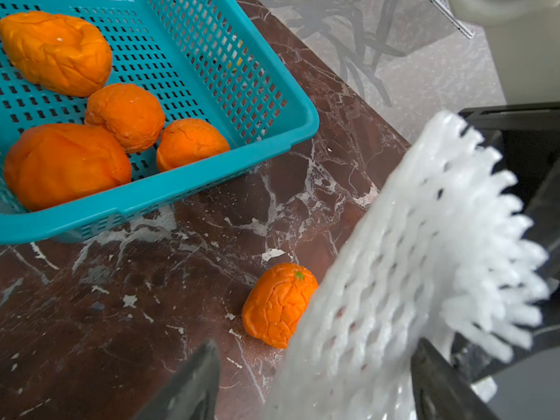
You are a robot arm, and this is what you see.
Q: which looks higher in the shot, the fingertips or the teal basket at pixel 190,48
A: the teal basket at pixel 190,48
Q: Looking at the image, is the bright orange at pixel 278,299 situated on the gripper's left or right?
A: left
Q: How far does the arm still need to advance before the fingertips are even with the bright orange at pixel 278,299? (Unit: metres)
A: 0.101 m
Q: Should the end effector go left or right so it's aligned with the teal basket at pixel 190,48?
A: left
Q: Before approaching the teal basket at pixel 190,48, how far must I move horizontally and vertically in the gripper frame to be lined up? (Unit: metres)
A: left: 0.159 m / up: 0.084 m
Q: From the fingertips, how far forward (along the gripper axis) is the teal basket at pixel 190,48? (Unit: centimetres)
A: 33.8 cm
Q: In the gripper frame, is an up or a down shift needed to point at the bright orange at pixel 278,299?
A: down
